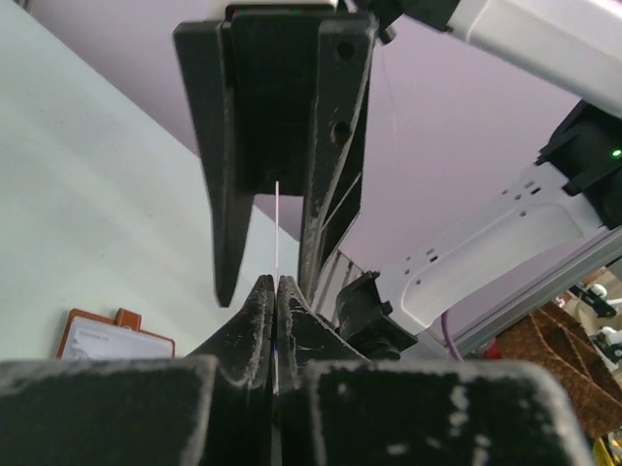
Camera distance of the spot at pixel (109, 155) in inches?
21.6 inches

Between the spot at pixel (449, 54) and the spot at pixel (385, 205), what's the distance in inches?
10.0 inches

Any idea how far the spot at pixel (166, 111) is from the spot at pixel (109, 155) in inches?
9.1 inches

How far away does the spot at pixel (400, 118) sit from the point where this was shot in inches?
26.7 inches

